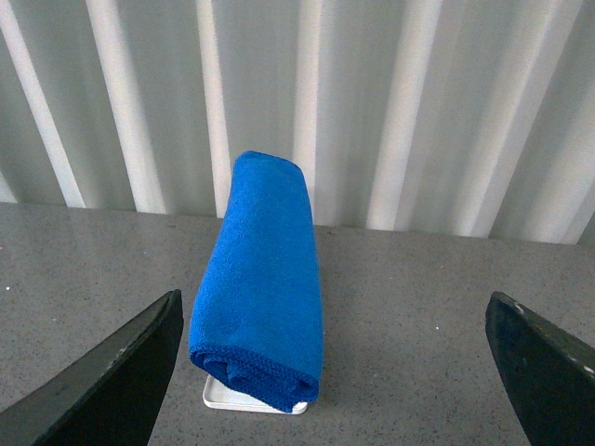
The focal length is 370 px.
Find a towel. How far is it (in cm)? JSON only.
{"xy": [255, 338], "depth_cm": 26.6}
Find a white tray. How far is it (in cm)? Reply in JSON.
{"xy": [218, 397], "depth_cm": 37.3}
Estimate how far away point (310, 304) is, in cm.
32.1
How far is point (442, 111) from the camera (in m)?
0.58
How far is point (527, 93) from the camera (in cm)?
53.2
